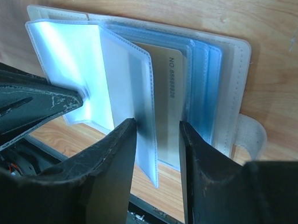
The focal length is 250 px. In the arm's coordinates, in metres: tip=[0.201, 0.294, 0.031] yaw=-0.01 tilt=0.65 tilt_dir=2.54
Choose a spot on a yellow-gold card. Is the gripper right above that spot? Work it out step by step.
Yellow-gold card: pixel (173, 102)
Going straight down, the gripper lands at: (156, 125)
Offset right in the picture ≈ 0.007 m
Offset up in the picture ≈ 0.013 m
Picture right, in the arm's axes = (cos(yaw), sin(yaw)) = (cos(-0.01), sin(-0.01)) = (1.000, -0.010)
Picture up, in the arm's axes = (-sin(yaw), cos(yaw)) = (0.010, 1.000)
Move = offset right * picture right + offset up * picture up = 0.007 * (1.000, -0.010) + 0.013 * (0.010, 1.000) = (0.007, 0.013) m
New position = tip + move = (0.201, 0.294) + (0.007, 0.013) = (0.208, 0.307) m
Distance to move = sqrt(0.007^2 + 0.013^2) = 0.015 m
Lined up (within 0.02 m)? 0.015 < 0.02, so yes
